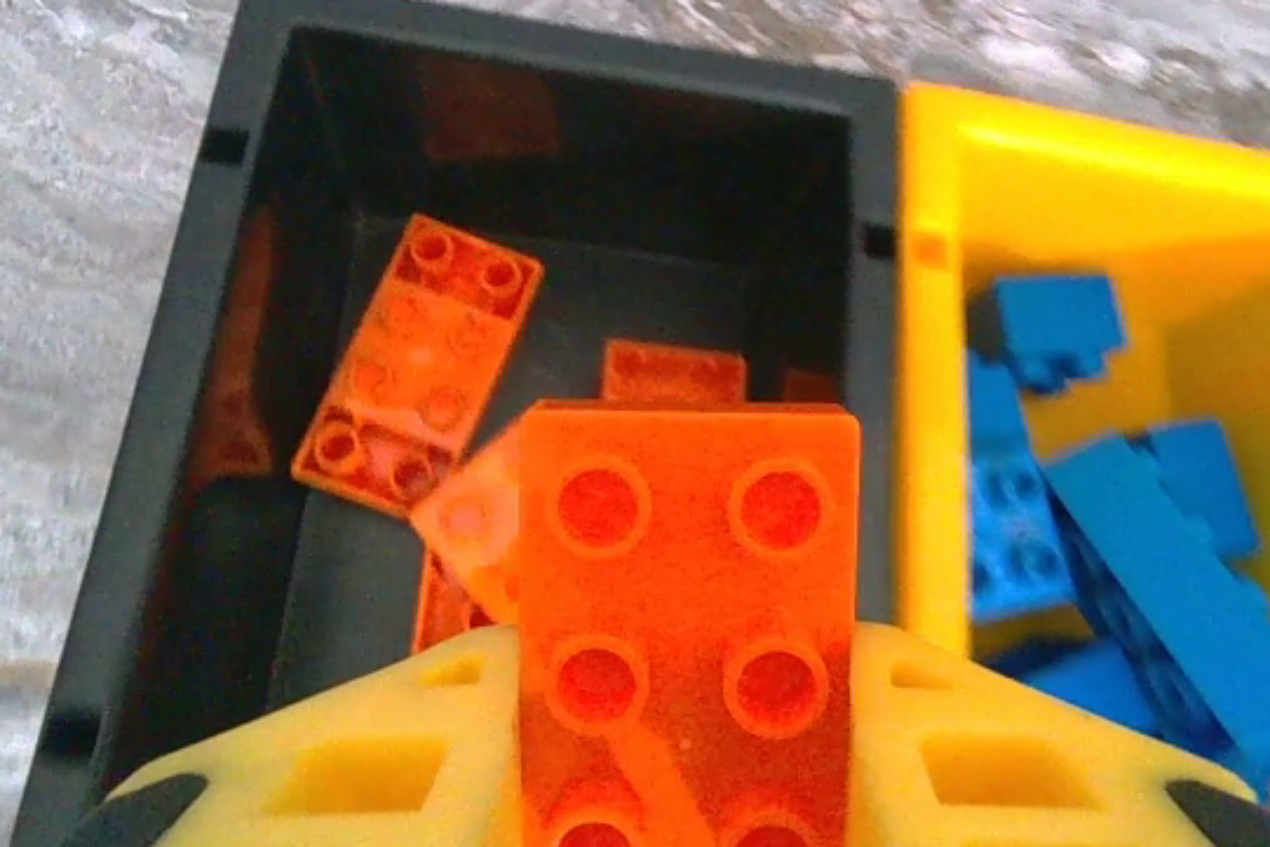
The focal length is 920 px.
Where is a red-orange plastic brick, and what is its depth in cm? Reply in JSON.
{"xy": [686, 552], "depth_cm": 8.3}
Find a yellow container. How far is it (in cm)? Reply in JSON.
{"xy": [1259, 263], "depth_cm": 21.1}
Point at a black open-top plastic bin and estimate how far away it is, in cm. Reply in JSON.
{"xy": [700, 198], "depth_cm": 20.6}
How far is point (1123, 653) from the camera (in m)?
0.193
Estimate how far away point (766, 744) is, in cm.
8.2
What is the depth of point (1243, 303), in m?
0.229
